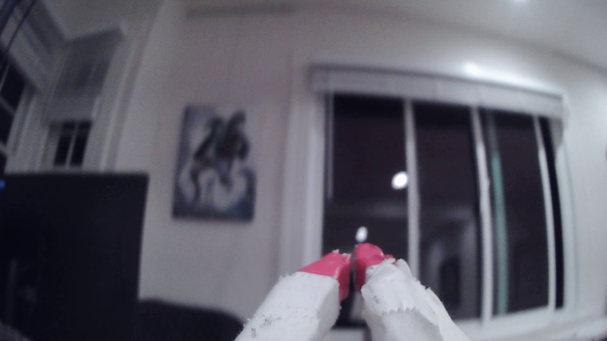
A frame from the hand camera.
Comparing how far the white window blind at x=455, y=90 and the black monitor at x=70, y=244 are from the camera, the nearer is the black monitor.
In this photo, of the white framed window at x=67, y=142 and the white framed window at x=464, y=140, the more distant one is the white framed window at x=464, y=140.
